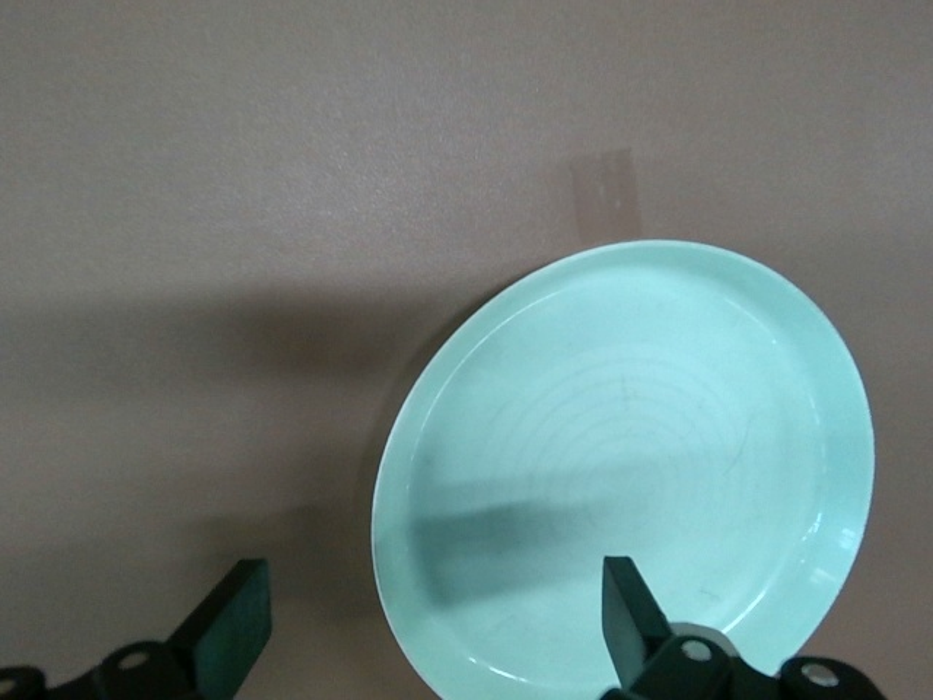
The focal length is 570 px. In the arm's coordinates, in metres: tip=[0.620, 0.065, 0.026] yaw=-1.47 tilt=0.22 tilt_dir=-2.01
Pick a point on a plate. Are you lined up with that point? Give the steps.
Plate: pixel (652, 401)
Where the gripper would land: (424, 521)
Gap right in the picture: about 0.084 m
Gap up in the picture: about 0.036 m
Picture right, in the arm's axes = (cos(yaw), sin(yaw)) = (cos(-1.47), sin(-1.47)) = (0.101, -0.995)
Picture up, in the arm's axes = (-sin(yaw), cos(yaw)) = (0.995, 0.101)
Move = gap right * picture right + gap up * picture up = 0.084 * (0.101, -0.995) + 0.036 * (0.995, 0.101) = (0.044, -0.080) m
New position = tip + move = (0.620, 0.065) + (0.044, -0.080) = (0.664, -0.015) m
Length of the move = sqrt(0.044^2 + (-0.080)^2) = 0.091 m
Lined up (within 0.02 m)? 0.091 >= 0.02, so no
